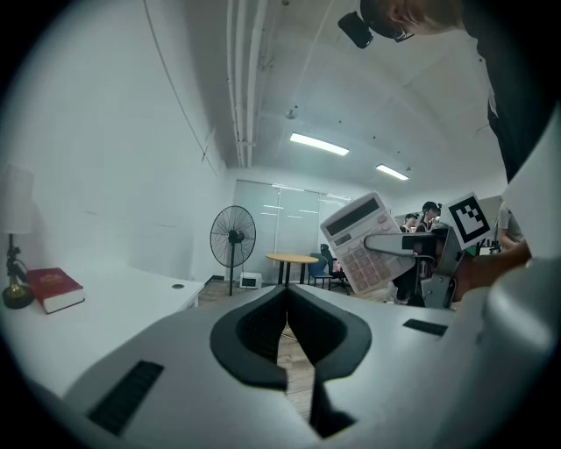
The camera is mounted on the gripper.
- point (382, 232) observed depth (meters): 0.17
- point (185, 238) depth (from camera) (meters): 1.38
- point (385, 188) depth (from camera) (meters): 4.06
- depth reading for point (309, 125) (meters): 2.52
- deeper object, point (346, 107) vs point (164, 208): point (346, 107)
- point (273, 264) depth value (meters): 2.88
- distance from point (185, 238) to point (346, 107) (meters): 3.55
